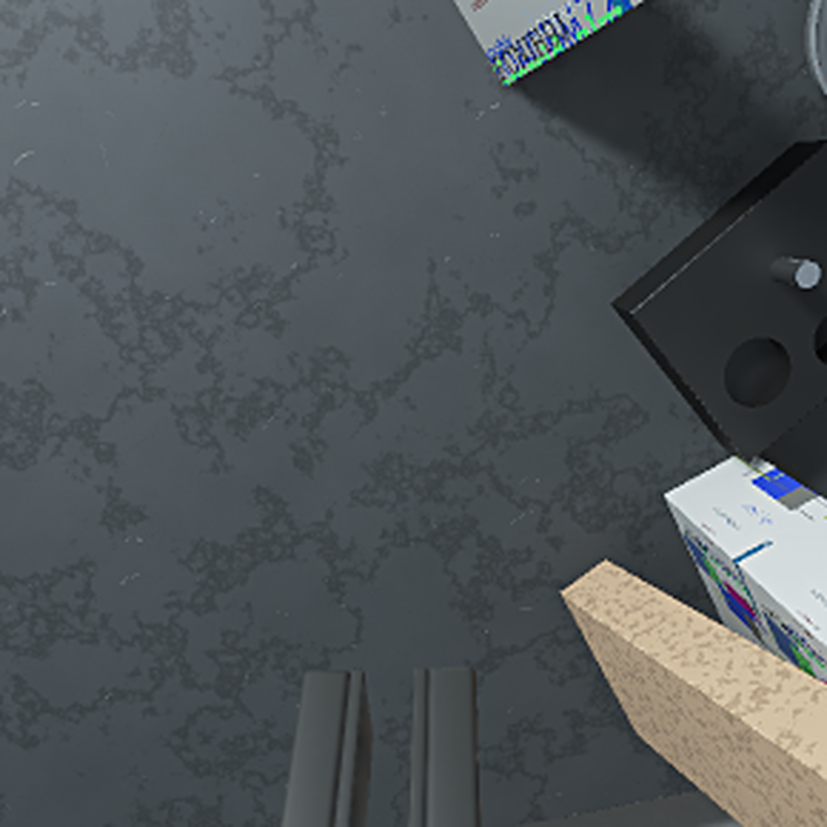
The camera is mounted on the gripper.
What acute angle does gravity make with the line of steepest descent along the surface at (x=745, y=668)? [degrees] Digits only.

0

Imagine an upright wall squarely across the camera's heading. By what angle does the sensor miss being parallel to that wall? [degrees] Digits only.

74

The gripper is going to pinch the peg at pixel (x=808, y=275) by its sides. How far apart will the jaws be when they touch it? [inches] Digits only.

0.4

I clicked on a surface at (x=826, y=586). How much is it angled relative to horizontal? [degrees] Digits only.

90

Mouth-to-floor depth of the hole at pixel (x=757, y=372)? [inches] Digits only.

0.4

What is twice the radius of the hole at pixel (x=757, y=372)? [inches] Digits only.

1.3

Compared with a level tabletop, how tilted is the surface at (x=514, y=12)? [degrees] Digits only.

74

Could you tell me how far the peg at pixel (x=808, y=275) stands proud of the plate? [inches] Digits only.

0.9

